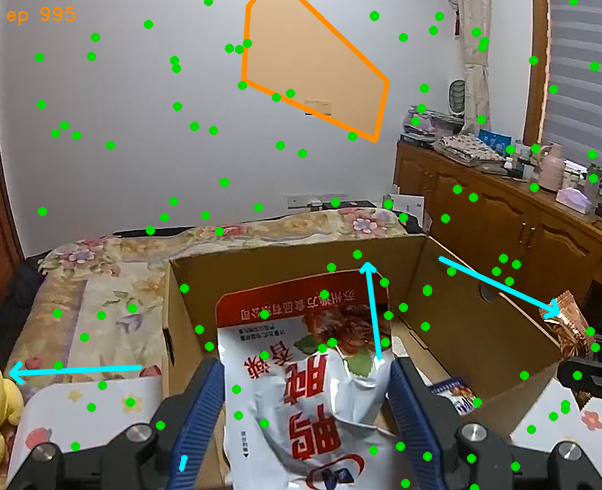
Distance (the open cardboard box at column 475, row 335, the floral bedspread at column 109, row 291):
95 cm
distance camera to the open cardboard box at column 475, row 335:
33 cm
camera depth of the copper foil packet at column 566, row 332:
15 cm
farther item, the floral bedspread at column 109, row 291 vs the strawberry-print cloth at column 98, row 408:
the floral bedspread
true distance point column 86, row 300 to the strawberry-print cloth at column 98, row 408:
68 cm
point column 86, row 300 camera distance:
84 cm
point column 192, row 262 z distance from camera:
33 cm
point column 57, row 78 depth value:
140 cm
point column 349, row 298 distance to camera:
12 cm
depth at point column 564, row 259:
112 cm
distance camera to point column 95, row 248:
110 cm
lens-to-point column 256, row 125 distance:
193 cm
